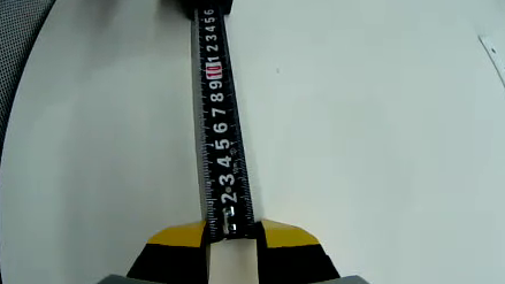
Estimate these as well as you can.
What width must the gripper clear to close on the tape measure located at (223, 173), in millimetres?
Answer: Roughly 24 millimetres.
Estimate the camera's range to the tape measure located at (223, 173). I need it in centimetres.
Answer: Roughly 12.9 centimetres.
